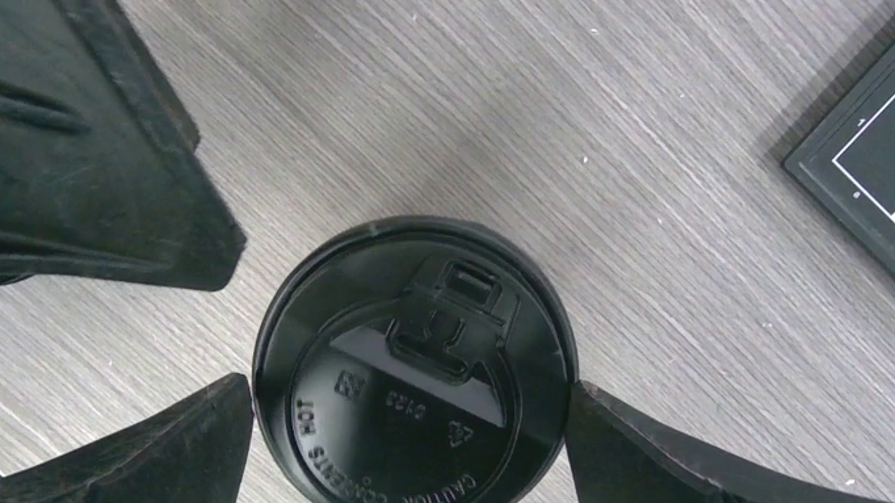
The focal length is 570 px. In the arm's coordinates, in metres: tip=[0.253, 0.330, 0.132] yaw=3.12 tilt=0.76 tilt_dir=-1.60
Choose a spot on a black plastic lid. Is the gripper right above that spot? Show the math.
Black plastic lid: at (417, 371)
Going straight down, the gripper lands at: (405, 391)
Gap right in the image ≈ 0.003 m
Gap up in the image ≈ 0.006 m
Image right, in the arm's axes = (cos(yaw), sin(yaw)) = (cos(3.12), sin(3.12)) = (-1.000, 0.022)
Image up, in the arm's axes = (-sin(yaw), cos(yaw)) = (-0.022, -1.000)
Move = gap right × image right + gap up × image up = 0.003 × (-1.000, 0.022) + 0.006 × (-0.022, -1.000) = (-0.003, -0.006) m
Goal = tip + move = (0.253, 0.330) + (-0.003, -0.006) = (0.250, 0.324) m
Length of the move = √((-0.003)² + (-0.006)²) = 0.007 m
Lined up (within 0.02 m)? 0.007 < 0.02, so yes
